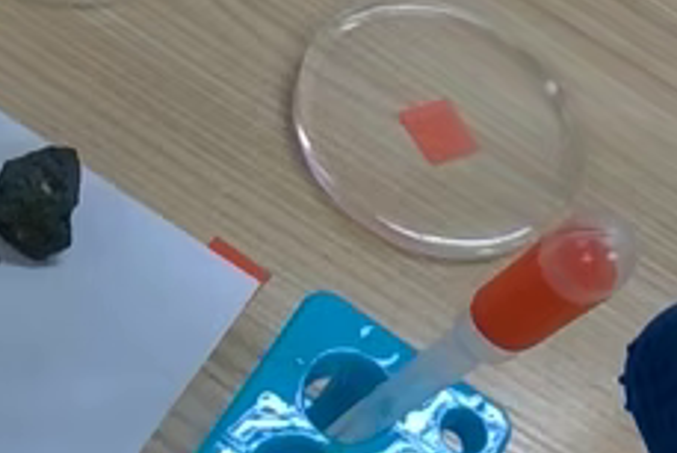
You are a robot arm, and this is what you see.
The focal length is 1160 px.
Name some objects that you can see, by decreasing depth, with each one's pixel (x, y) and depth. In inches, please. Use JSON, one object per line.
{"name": "clear glass petri dish", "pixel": [433, 125], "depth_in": 14.0}
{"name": "plastic pipette", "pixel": [583, 262], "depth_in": 5.9}

